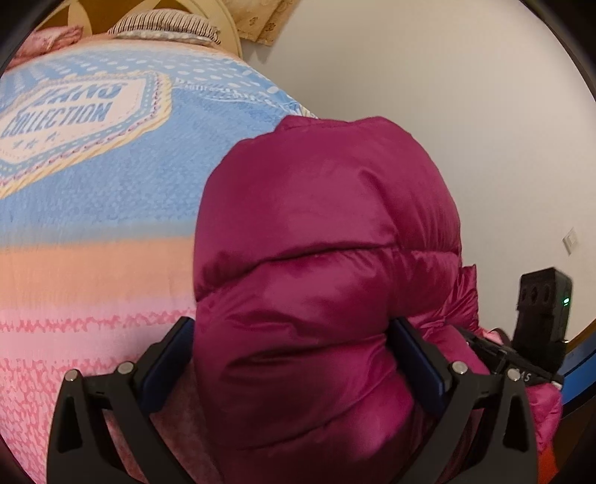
In camera coordinates, point (314, 301) has a depth of 7.4 centimetres.
Point (368, 78) sits 109.8 centimetres from the camera.
Looking through the camera, point (349, 435) is about 5.9 centimetres away.
A string stretched from point (417, 381) to point (368, 78) would measure 164.0 centimetres.
The vector from point (143, 177) to point (314, 301) has a length of 15.0 centimetres.
Between point (417, 381) and point (143, 177), the nearer to the camera turns out to be point (417, 381).
Seen from the camera, point (189, 195) lies at a depth of 14.8 centimetres.
The distance separating point (128, 118) and point (189, 195) is roughly 13.5 centimetres.
